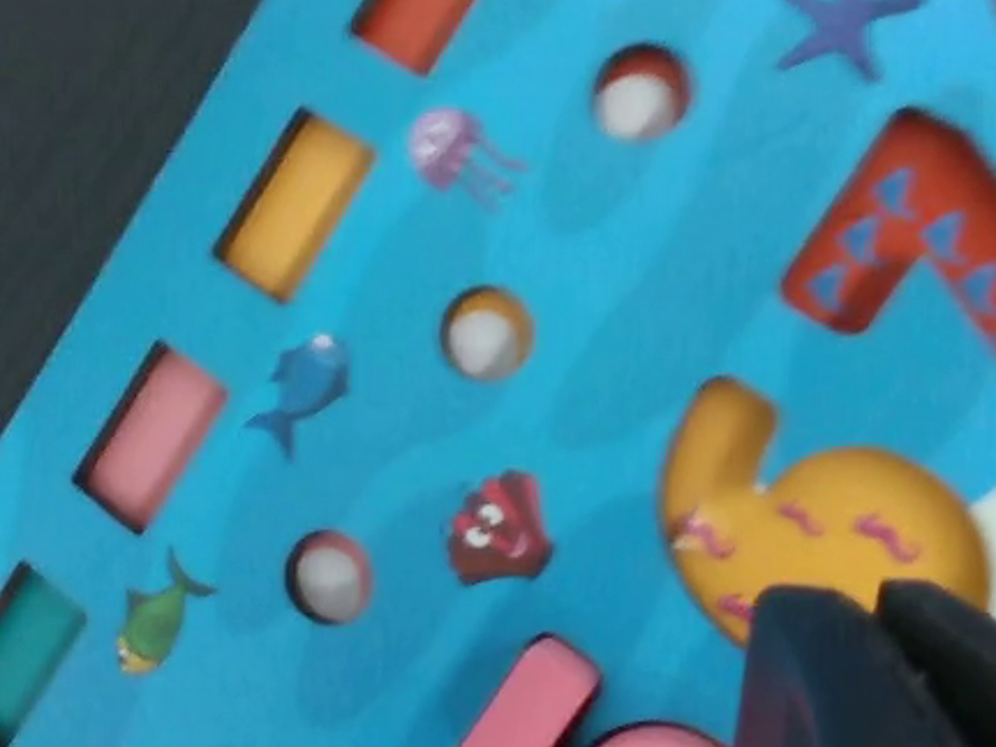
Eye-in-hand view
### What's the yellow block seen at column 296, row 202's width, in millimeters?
Measured across, the yellow block seen at column 296, row 202 comes to 12 millimeters.

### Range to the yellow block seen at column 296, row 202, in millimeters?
The yellow block seen at column 296, row 202 sits 186 millimeters from the camera.

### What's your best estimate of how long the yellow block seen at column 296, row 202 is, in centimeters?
The physical length of the yellow block seen at column 296, row 202 comes to roughly 2.3 centimeters.

